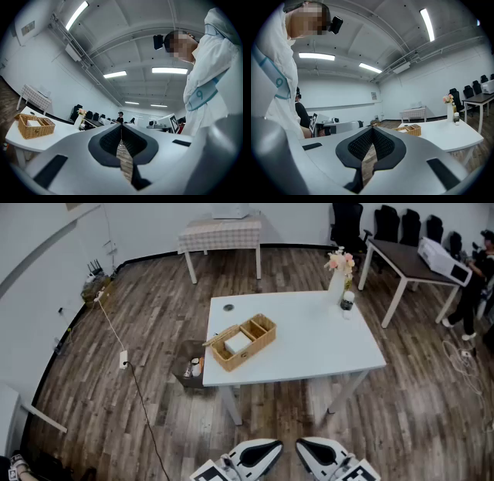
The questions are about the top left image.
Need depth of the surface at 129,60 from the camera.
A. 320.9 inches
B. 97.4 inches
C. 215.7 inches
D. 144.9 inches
B.

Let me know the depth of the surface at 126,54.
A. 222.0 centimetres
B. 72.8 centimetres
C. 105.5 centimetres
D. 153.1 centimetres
A.

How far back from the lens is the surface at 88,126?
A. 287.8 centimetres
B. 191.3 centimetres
A.

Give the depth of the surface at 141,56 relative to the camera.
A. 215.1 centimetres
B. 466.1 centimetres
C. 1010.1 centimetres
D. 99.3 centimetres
A.

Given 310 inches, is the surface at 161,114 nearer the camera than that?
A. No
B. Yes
B.

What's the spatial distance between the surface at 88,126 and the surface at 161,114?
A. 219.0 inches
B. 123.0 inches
A.

